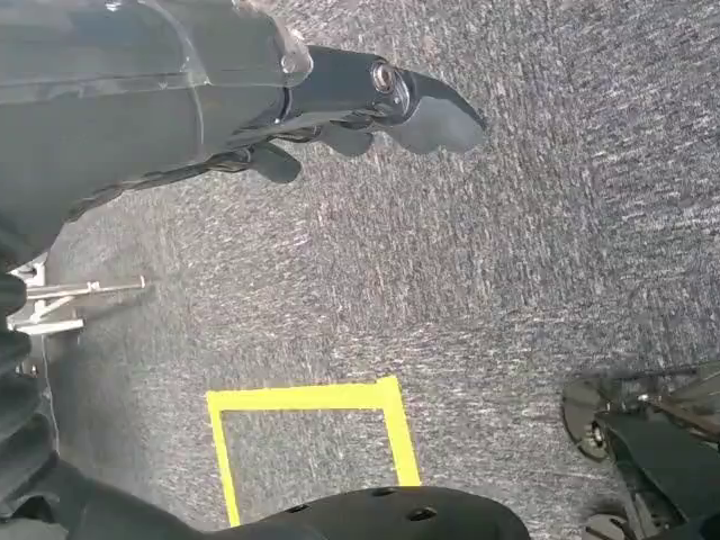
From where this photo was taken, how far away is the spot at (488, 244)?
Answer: 60.3 cm
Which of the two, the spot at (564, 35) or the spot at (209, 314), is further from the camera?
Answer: the spot at (209, 314)
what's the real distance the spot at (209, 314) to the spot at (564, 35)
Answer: 82.3 cm
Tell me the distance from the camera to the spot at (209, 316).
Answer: 103.1 cm
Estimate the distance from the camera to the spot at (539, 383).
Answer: 56.7 cm
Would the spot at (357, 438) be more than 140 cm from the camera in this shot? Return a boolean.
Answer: false
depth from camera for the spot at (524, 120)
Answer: 56.6 cm
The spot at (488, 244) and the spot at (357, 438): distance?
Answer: 38.1 cm
